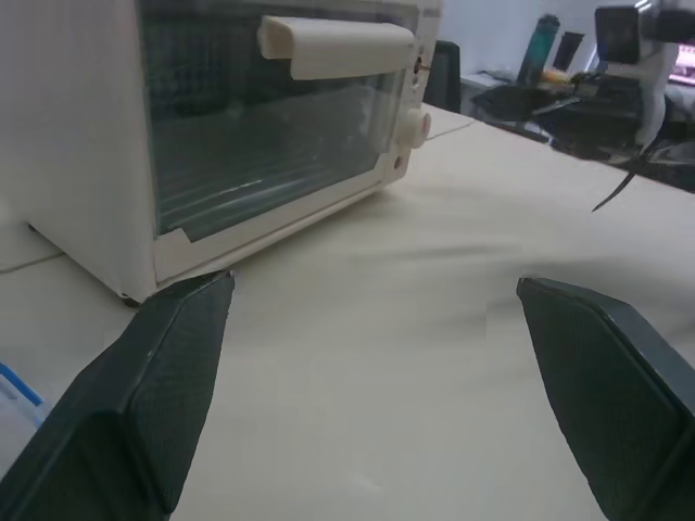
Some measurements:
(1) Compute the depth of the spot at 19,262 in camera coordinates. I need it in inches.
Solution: Roughly 10.7 inches from the viewpoint.
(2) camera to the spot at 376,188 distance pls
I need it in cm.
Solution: It's roughly 39.4 centimeters from the lens.
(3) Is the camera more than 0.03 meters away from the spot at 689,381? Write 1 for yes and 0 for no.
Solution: 1
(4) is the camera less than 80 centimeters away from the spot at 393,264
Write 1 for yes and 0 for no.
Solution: 1
